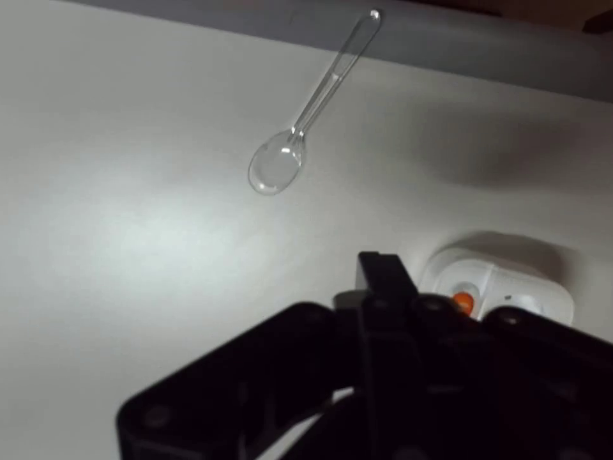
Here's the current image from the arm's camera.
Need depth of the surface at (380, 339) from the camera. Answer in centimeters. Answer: 10.3
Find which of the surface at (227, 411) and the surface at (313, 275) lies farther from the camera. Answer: surface at (313, 275)
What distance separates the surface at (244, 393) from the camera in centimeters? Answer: 9.4
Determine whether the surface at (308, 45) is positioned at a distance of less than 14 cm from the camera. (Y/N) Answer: N
